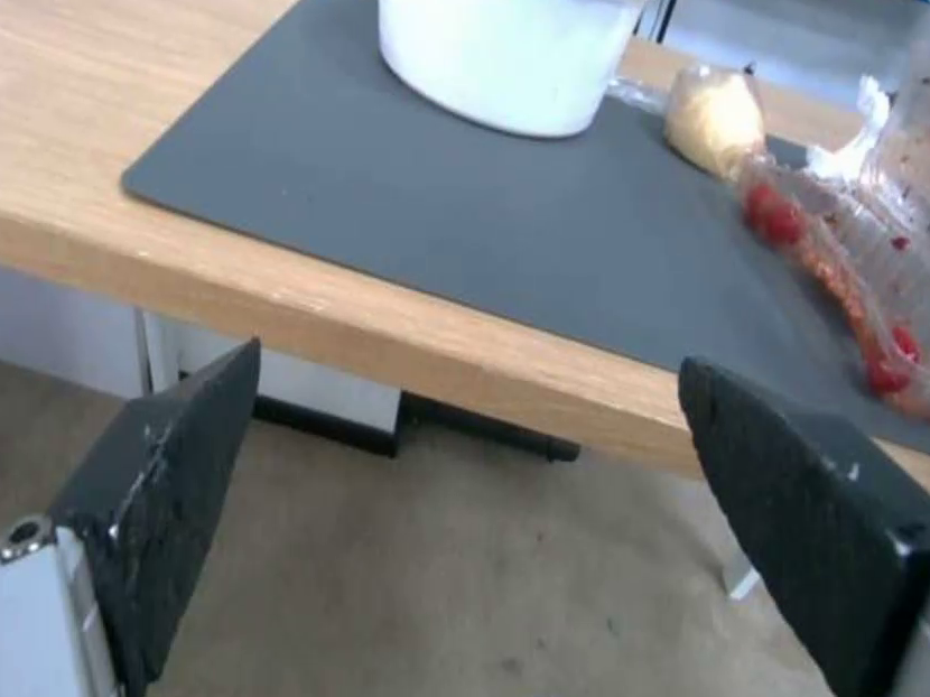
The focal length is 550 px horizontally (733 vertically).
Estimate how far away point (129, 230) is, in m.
0.265
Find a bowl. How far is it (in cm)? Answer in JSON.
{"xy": [515, 47], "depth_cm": 37.8}
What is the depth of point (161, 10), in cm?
42.9
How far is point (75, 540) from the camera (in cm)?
7.5
